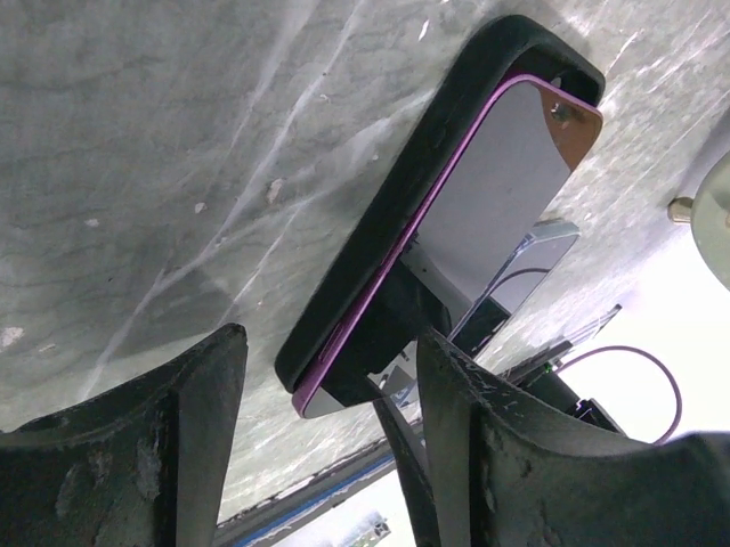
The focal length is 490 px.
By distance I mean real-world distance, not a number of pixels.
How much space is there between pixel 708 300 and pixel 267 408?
0.756 metres

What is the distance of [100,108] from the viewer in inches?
3.26

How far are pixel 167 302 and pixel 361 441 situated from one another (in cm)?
27.3

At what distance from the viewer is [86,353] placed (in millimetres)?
122

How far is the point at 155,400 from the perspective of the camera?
0.281 ft

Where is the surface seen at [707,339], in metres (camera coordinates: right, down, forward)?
(0.512, 0.098, 0.744)

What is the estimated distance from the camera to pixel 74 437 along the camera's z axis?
66 mm

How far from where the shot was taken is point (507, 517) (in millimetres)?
64

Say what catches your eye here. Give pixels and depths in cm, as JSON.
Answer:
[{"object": "black phone case", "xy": [421, 171], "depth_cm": 14.5}]

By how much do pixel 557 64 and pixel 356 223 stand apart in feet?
0.246

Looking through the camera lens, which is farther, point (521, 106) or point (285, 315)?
point (285, 315)

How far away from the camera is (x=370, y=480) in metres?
0.470

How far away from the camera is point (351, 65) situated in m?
0.111

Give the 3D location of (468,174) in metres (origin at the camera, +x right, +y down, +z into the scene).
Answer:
(0.031, -0.030, 0.151)

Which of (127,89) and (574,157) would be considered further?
(574,157)

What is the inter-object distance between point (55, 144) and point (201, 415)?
0.195 ft

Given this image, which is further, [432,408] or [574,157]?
[574,157]

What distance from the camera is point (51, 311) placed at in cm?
10.6
